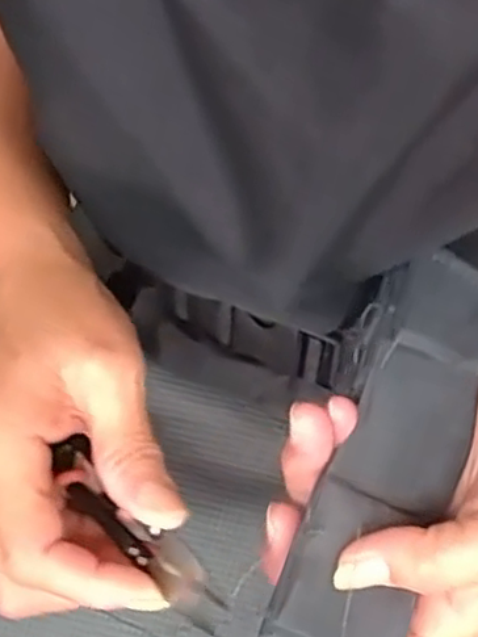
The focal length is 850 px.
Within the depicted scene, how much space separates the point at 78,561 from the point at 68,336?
6.8cm

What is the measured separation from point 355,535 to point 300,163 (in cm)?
10.3

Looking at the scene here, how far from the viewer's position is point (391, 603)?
0.24 m

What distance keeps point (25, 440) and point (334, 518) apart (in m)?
0.09

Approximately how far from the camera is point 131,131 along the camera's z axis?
258 mm

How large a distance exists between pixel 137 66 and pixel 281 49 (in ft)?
0.17

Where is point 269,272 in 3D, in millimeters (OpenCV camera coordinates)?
(10, -13, 270)

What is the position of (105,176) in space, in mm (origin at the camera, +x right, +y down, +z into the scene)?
(-45, -46, 296)

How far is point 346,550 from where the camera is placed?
236mm

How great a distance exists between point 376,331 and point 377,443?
3.7 centimetres

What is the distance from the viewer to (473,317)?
0.925ft

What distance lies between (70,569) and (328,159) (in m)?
0.13

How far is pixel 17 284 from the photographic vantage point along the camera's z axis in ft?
0.91

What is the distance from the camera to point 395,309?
27.2 cm

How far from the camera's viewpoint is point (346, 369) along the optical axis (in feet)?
1.19

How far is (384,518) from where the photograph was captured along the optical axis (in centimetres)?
24.5

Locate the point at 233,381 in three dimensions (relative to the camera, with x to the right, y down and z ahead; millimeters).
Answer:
(-3, 30, 394)

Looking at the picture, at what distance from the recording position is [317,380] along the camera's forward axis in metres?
0.37
